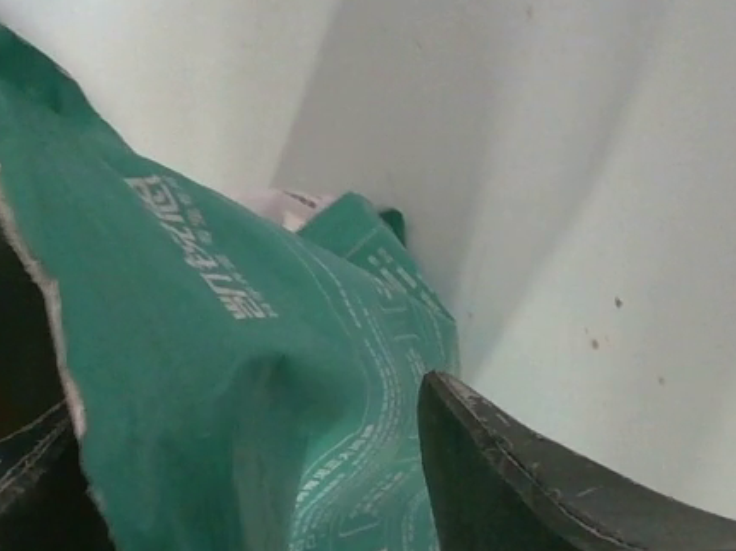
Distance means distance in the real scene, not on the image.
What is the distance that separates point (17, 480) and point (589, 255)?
0.412 meters

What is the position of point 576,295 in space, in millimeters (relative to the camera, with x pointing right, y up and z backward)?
(123, -13, -457)

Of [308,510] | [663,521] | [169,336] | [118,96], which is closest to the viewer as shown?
[663,521]

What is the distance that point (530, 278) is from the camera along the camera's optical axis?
45.9 cm

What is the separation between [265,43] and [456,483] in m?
0.406

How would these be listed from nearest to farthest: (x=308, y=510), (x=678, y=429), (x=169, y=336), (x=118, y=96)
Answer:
(x=169, y=336)
(x=308, y=510)
(x=678, y=429)
(x=118, y=96)

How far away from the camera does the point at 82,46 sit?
0.485m

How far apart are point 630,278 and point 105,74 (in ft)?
1.182

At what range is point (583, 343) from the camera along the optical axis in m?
0.456

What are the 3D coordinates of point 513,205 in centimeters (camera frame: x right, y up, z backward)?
(8.6, 4.2, -46.0)

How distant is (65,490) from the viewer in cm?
9.8

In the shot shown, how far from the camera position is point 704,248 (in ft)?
1.481

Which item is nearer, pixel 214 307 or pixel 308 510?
pixel 214 307

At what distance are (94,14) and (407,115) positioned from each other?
0.223m

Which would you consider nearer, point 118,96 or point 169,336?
point 169,336

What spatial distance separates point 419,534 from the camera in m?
0.262

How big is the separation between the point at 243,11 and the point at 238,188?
11.6cm

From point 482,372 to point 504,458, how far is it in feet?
1.197

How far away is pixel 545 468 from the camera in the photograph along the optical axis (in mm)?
96

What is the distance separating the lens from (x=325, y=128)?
47.0cm

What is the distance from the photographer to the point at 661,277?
453mm

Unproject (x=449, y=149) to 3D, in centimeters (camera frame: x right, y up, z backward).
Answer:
(4.9, 7.7, -46.4)

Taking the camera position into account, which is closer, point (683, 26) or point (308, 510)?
point (308, 510)
